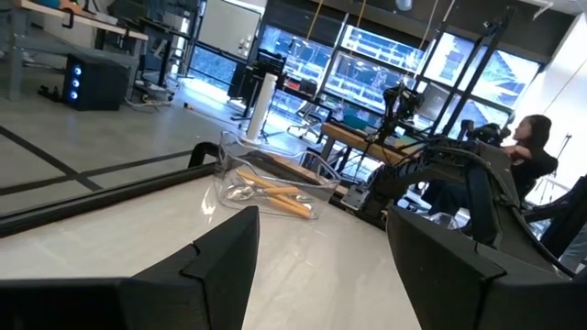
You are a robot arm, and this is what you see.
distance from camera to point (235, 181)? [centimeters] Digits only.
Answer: 64.3
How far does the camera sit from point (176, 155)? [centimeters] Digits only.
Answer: 267.6
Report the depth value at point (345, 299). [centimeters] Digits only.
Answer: 44.9
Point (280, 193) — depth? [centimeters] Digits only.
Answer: 67.5
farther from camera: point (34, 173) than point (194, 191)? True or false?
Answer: true
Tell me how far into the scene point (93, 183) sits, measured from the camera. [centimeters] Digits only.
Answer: 185.4
